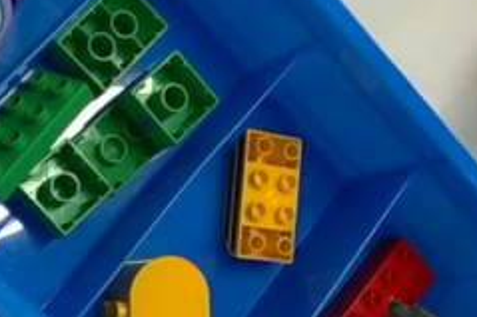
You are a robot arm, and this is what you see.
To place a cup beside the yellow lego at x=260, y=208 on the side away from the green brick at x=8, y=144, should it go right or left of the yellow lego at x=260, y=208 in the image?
Right.
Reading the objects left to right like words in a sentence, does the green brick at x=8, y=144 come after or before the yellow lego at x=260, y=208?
Before.
